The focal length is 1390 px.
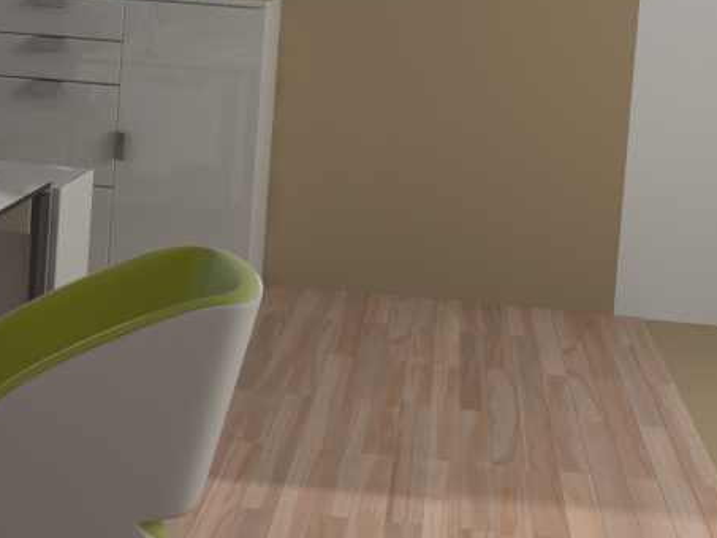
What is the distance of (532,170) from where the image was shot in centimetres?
524

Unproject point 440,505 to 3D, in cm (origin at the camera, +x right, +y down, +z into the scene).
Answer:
(20, 55, 350)

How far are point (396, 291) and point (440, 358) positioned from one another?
77 cm

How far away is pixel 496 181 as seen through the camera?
526 cm

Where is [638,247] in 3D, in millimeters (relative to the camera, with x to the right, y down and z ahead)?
(1050, -82, 5275)

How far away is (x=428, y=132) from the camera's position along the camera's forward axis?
5235 mm

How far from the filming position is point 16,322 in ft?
7.62

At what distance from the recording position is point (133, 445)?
2.08 metres

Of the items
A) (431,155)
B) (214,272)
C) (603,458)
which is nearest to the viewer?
(214,272)

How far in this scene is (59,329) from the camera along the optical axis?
2341mm

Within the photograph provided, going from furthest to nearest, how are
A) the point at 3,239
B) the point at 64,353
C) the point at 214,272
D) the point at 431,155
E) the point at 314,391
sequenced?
the point at 431,155 → the point at 314,391 → the point at 3,239 → the point at 214,272 → the point at 64,353

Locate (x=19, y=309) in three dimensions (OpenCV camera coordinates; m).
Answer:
(-0.55, 0.06, 2.33)

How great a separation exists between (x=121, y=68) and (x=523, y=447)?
6.53 feet

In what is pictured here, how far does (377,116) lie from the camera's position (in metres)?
5.23

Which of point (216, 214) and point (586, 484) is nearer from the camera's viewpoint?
point (586, 484)

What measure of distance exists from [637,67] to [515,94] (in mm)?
464

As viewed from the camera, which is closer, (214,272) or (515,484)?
(214,272)

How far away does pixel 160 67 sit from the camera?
4.87m

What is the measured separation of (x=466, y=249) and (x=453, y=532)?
209cm

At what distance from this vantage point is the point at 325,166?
529 cm

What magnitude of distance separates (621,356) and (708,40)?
1.23 metres

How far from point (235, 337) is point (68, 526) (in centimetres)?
35

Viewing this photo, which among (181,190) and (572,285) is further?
(572,285)
